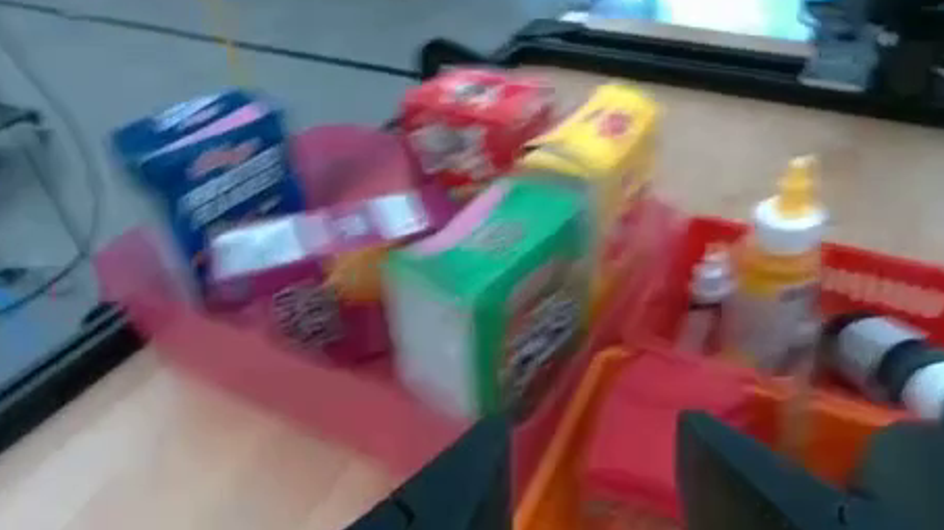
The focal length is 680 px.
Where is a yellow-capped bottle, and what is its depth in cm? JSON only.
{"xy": [778, 271], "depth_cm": 29.4}
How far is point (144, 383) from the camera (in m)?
0.36
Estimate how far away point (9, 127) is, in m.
2.35
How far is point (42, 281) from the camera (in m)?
1.80
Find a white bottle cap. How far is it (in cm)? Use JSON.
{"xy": [787, 215], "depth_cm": 28.7}
